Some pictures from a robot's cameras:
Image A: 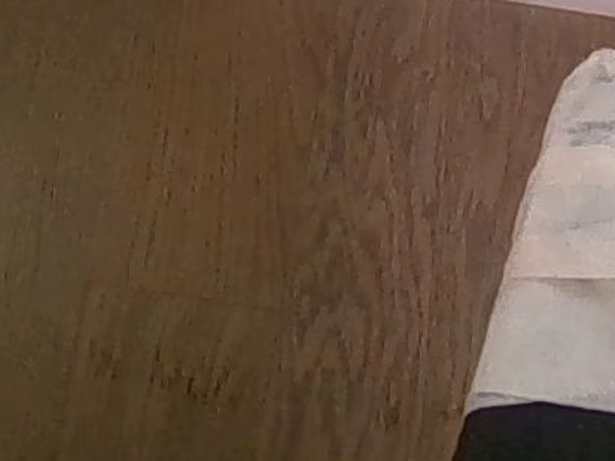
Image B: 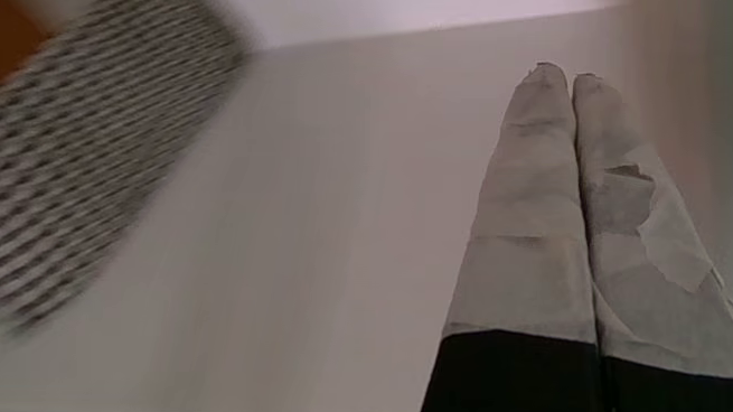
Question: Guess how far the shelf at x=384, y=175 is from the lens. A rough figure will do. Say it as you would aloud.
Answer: seventy-seven centimetres

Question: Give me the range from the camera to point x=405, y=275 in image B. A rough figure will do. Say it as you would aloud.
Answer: sixty-seven centimetres

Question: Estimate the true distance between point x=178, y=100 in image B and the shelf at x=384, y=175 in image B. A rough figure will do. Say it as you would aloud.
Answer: twenty-six centimetres

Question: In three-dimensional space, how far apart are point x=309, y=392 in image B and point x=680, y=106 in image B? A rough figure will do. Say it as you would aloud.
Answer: forty-five centimetres

